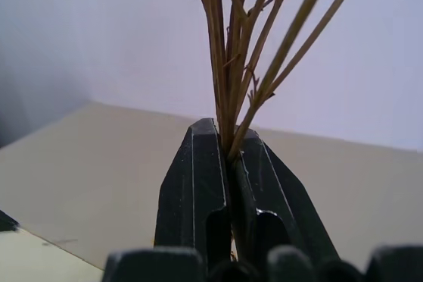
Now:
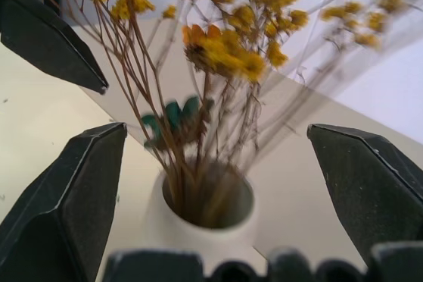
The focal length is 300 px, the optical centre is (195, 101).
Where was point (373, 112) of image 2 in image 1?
[294, 124]
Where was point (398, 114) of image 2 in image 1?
[313, 120]
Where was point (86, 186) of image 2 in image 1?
on the gripper
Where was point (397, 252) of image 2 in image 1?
on the gripper
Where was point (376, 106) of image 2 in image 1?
[294, 119]
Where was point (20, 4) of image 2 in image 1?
out of view
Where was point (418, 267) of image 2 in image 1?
on the gripper
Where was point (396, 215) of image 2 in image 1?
on the gripper
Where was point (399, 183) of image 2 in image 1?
on the gripper
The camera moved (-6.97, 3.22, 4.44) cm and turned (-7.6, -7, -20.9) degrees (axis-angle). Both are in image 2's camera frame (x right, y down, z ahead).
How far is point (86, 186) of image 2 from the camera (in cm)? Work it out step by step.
Same point in image 1: it moves with the camera, so can't triangulate
Depth by eye: about 6.8 cm
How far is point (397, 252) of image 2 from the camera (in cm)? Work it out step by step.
Same point in image 1: it moves with the camera, so can't triangulate
Depth by eye: about 4.7 cm
